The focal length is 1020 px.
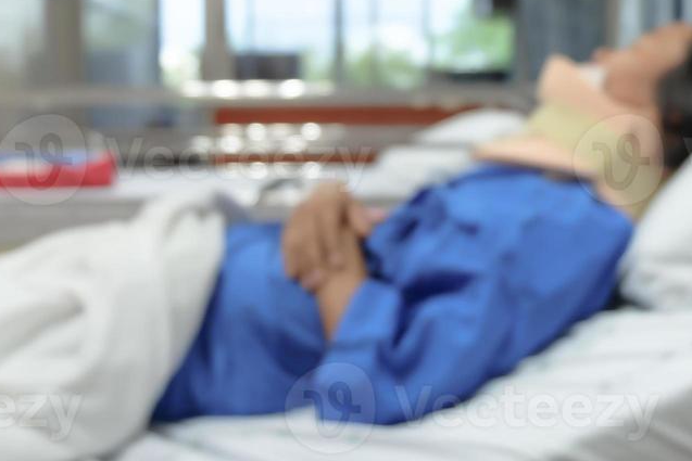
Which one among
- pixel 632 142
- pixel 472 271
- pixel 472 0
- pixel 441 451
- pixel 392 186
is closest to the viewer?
pixel 441 451

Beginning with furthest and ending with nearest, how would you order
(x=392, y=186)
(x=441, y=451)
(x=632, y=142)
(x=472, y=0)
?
(x=472, y=0), (x=392, y=186), (x=632, y=142), (x=441, y=451)

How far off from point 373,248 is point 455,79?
2.80 m

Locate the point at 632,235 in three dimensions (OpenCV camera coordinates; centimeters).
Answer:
(38, 1, 133)

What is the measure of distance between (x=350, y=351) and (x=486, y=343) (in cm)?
15

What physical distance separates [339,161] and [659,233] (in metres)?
1.69

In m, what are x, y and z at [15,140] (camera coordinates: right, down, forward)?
(-0.99, -0.27, 3.13)

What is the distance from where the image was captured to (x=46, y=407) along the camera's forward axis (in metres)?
1.06

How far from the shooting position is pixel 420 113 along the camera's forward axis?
122 inches

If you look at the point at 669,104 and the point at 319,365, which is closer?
the point at 319,365

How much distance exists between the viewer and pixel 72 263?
1.33 m

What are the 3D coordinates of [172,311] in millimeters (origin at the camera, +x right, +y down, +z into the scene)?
(-202, 95, 1216)

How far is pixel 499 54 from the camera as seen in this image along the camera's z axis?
4.06 metres

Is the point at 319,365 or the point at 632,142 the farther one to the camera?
the point at 632,142

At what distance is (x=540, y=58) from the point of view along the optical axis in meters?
3.98

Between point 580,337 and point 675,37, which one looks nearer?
point 580,337

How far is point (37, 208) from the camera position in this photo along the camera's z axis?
2.49 metres

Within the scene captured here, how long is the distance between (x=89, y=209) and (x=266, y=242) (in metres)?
1.18

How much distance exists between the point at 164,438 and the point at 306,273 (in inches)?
11.8

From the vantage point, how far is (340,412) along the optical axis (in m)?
1.11

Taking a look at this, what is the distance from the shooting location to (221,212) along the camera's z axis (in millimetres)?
1645

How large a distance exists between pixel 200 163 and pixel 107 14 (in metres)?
1.26

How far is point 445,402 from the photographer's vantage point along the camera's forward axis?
1.12 metres
